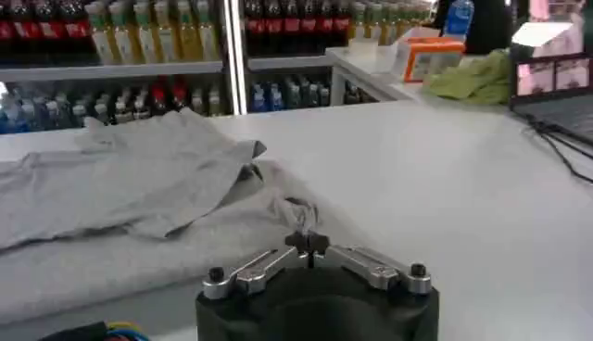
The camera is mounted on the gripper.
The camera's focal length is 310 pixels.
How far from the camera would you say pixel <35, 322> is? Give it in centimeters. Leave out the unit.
21.7
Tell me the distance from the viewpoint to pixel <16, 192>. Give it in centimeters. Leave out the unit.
34.1
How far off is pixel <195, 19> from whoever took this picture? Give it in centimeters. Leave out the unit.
113.3
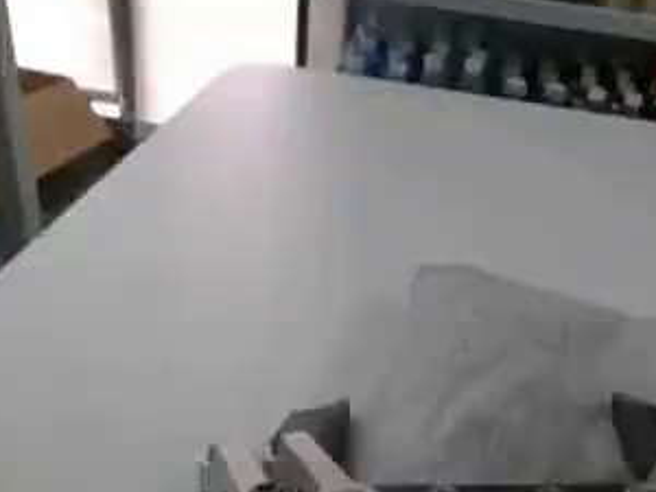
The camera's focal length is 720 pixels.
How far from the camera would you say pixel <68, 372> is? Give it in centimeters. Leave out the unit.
24.1
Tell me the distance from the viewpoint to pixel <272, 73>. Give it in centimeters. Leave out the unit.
51.3
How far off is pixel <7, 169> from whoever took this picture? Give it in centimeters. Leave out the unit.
108.2
